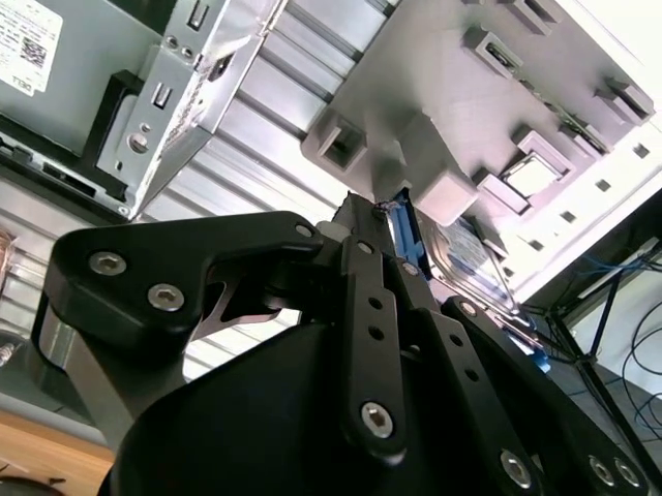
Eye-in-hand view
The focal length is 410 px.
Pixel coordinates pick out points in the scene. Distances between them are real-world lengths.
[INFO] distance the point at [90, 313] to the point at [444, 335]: 72 millimetres
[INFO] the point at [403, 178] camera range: 332 millimetres
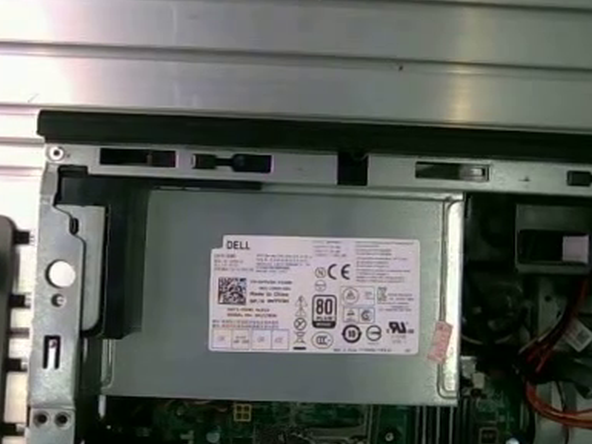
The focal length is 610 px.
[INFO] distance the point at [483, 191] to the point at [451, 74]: 192 millimetres
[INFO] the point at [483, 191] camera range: 220 millimetres
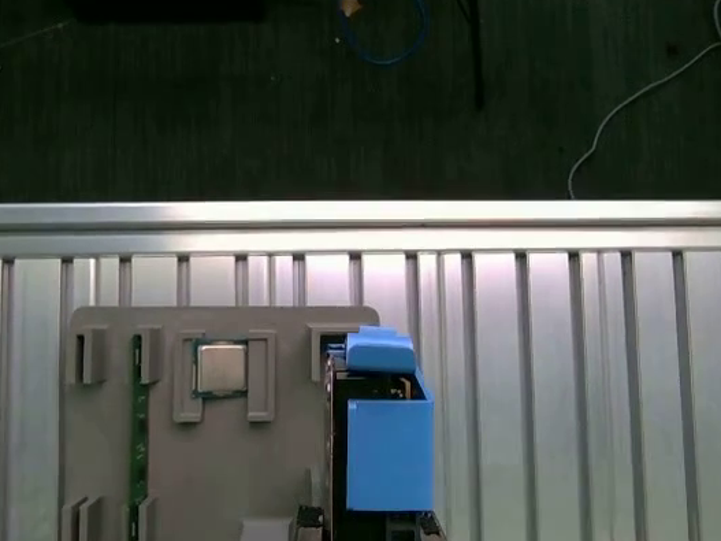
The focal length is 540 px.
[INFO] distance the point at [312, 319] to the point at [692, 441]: 288 millimetres
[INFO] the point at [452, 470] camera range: 372 millimetres
